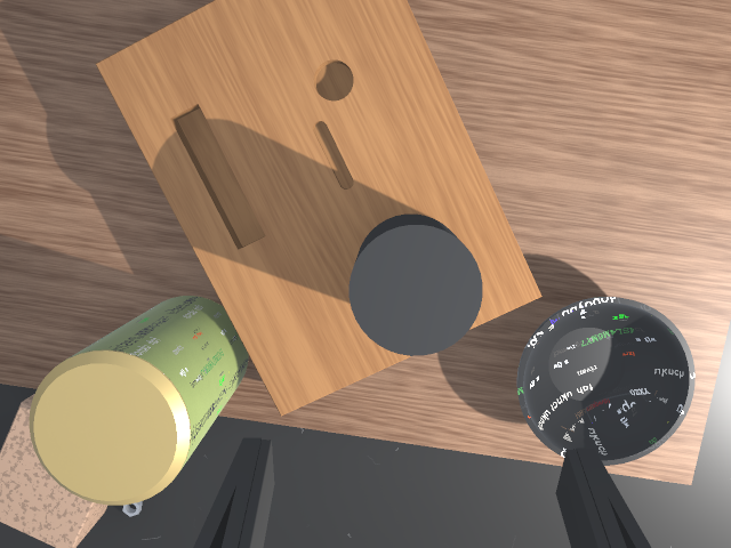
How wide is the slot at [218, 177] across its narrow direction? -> 1.6 centimeters
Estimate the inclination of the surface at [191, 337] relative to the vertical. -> 0°
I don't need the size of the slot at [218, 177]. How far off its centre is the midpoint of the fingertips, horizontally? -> 10.2 centimeters
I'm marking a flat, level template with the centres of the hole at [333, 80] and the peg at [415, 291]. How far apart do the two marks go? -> 9.8 centimeters
